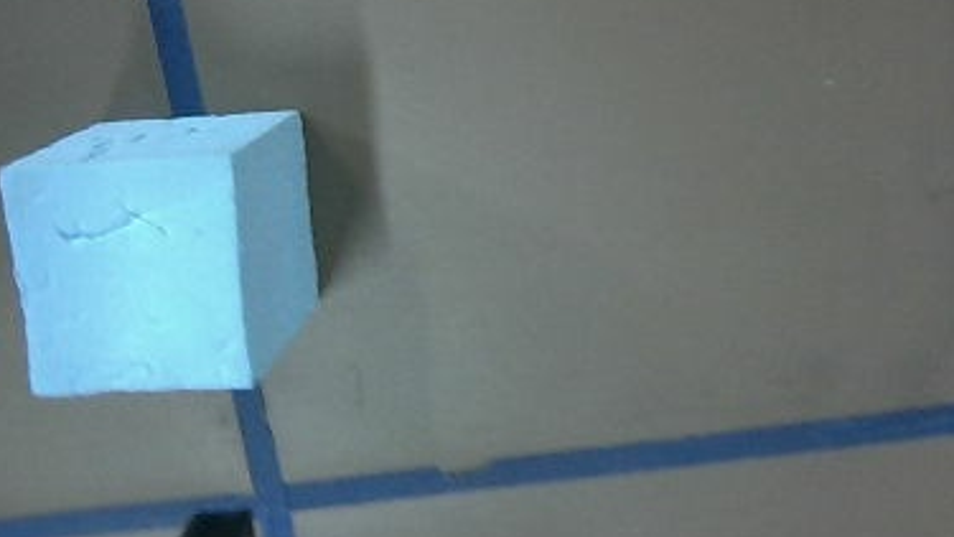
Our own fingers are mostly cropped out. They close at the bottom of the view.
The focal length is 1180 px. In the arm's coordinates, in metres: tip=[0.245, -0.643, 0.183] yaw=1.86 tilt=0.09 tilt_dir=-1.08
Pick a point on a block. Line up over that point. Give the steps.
Block: pixel (156, 232)
Where the gripper would land: (621, 223)
Gap right in the image: about -0.112 m
Gap up in the image: about 0.012 m
Image right, in the arm's axes = (cos(yaw), sin(yaw)) = (cos(1.86), sin(1.86)) = (-0.285, 0.958)
Image up, in the arm's axes = (-sin(yaw), cos(yaw)) = (-0.958, -0.285)
Move = gap right * image right + gap up * image up = -0.112 * (-0.285, 0.958) + 0.012 * (-0.958, -0.285) = (0.020, -0.111) m
Goal = tip + move = (0.245, -0.643) + (0.020, -0.111) = (0.265, -0.754) m
Length of the move = sqrt(0.020^2 + (-0.111)^2) = 0.113 m
Lined up before moving (within 0.02 m)? 0.113 >= 0.02, so no
